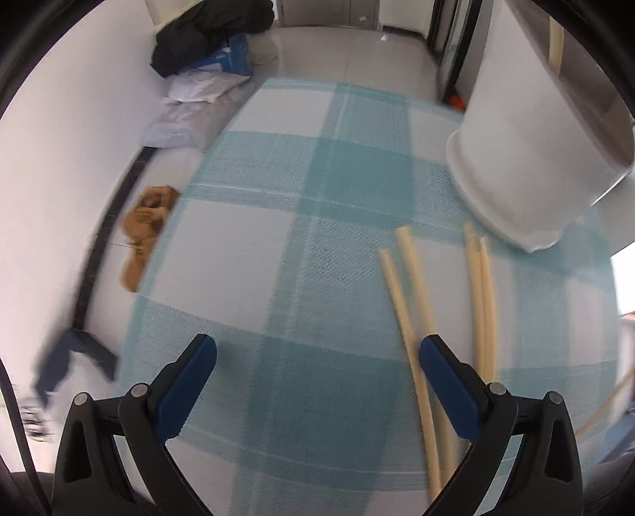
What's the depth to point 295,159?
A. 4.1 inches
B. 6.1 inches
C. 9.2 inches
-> B. 6.1 inches
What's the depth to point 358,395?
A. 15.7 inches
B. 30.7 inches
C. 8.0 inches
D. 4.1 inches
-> D. 4.1 inches
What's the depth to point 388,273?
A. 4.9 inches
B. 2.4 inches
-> A. 4.9 inches
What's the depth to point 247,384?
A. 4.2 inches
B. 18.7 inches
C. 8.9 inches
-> A. 4.2 inches
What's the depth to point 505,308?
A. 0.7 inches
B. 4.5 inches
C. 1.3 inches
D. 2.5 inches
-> B. 4.5 inches
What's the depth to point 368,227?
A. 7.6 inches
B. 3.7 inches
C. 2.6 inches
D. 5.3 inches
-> D. 5.3 inches
